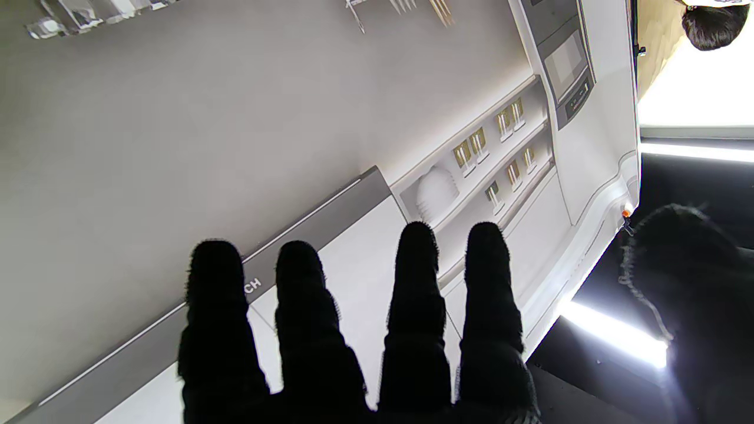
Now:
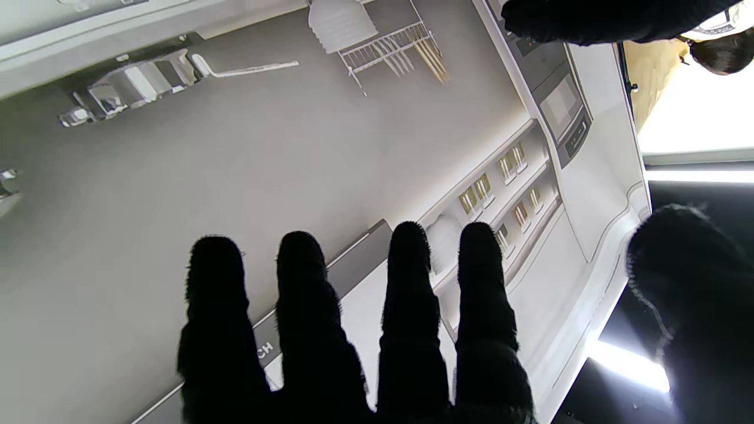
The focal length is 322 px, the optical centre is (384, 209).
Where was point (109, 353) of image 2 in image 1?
[94, 280]
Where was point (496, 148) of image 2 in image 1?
[495, 102]
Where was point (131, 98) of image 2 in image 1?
[107, 12]
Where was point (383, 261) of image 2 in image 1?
[372, 208]
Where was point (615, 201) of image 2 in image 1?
[607, 168]
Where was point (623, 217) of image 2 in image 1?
[612, 184]
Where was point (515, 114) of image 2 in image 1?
[519, 68]
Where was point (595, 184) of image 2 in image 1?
[590, 148]
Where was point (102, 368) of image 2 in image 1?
[88, 294]
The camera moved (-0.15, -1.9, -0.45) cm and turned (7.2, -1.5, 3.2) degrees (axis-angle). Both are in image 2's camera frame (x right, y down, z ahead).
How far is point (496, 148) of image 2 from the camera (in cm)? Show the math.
In image 1: (495, 102)
Lens distortion: small
With the camera's turn undone = (495, 102) rotated by (-7.2, 1.5, -3.2) degrees = (496, 139)
Parallax in y = 139 - 148 = -9 px, too small to triangulate
Depth: about 67.9 cm
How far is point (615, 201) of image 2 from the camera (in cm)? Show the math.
In image 1: (607, 168)
Lens distortion: small
With the camera's turn undone = (607, 168) rotated by (-7.2, 1.5, -3.2) degrees = (616, 196)
Parallax in y = 196 - 201 = -5 px, too small to triangulate
Depth: about 101.8 cm
